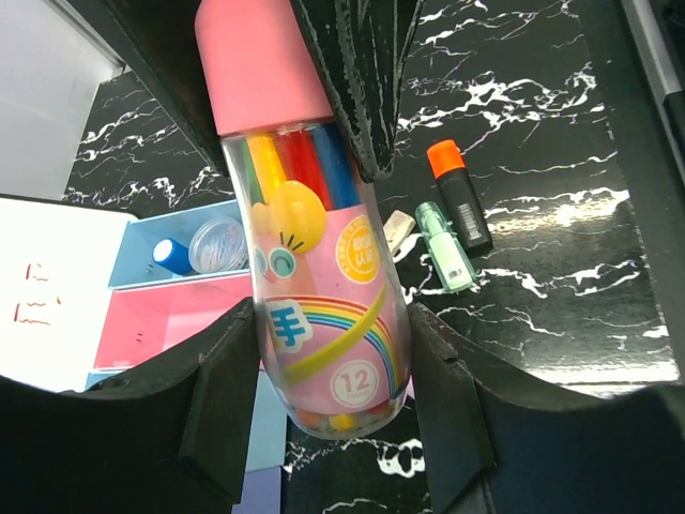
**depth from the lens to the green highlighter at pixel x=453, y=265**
~33.4 cm

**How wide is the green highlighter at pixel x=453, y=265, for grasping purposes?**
~2.5 cm

